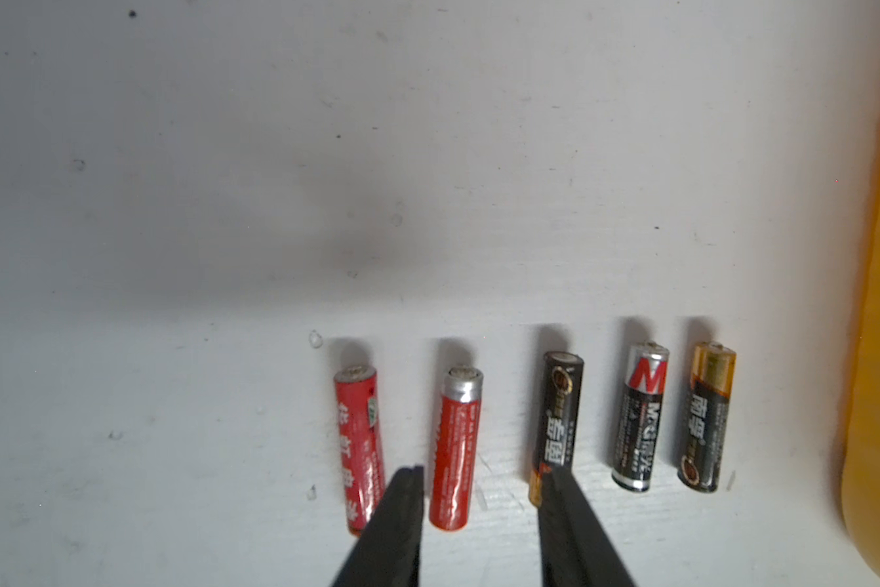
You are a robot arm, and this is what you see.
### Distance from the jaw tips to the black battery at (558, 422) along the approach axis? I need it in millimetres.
approximately 43 millimetres

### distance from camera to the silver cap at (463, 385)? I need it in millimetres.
approximately 142 millimetres

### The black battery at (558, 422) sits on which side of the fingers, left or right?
right

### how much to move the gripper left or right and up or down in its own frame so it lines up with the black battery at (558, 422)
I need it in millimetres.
right: 24 millimetres and down: 30 millimetres

